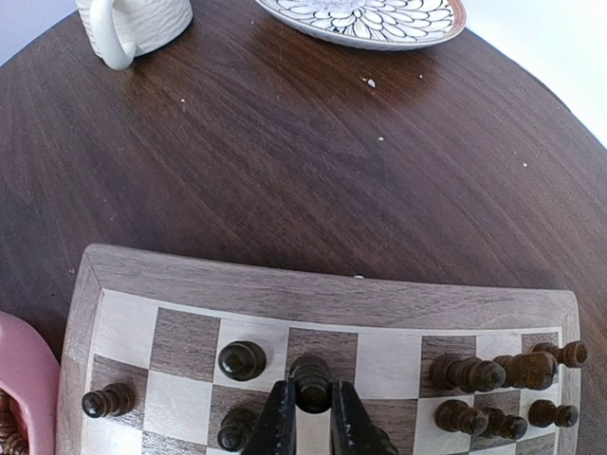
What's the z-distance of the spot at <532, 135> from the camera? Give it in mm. 228 mm
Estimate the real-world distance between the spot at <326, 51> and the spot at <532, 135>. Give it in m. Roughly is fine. 0.19 m
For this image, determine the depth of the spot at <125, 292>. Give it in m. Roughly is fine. 0.14 m
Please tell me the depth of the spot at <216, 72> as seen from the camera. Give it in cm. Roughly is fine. 22 cm
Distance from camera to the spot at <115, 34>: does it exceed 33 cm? no
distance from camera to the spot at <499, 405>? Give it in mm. 125 mm
